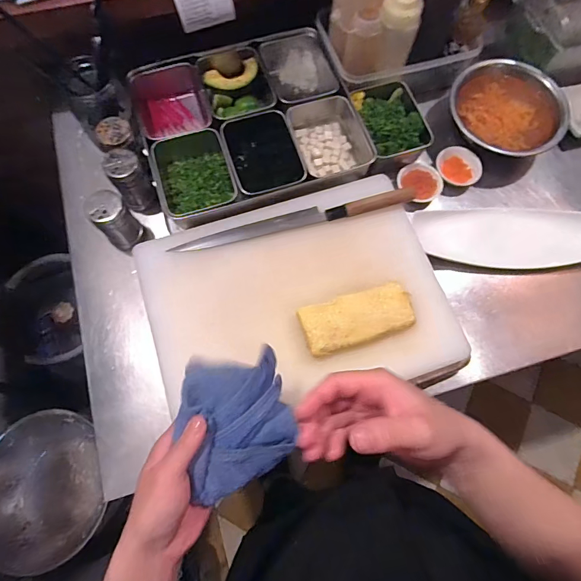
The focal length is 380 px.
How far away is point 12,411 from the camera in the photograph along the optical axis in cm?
100.0

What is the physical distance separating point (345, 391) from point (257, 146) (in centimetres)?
47.7

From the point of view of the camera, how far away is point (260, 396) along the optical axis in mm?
387

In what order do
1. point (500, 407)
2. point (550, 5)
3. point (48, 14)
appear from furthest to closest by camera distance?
point (500, 407)
point (550, 5)
point (48, 14)

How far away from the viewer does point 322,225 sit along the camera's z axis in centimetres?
56.0

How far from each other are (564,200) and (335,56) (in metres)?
0.452

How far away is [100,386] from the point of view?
0.532m

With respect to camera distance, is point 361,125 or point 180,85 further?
point 180,85

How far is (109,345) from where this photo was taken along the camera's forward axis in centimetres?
55.1

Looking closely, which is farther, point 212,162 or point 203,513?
point 212,162

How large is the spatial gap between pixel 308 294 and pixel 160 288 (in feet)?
0.673

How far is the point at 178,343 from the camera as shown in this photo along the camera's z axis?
1.672ft

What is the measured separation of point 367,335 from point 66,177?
0.541 meters

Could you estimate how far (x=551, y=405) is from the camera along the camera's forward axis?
1372mm

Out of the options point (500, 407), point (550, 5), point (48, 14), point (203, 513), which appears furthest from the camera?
point (500, 407)

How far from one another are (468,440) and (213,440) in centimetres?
22.2

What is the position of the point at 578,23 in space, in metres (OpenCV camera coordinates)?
(0.434, -0.403, 0.575)

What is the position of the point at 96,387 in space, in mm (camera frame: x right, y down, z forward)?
(-271, 135, 531)

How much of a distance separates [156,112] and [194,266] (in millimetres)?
306

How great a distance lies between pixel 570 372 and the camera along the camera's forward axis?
136.8 cm

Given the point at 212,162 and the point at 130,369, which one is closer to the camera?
the point at 130,369

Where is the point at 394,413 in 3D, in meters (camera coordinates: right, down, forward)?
(0.081, 0.096, 0.296)

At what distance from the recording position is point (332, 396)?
308 millimetres
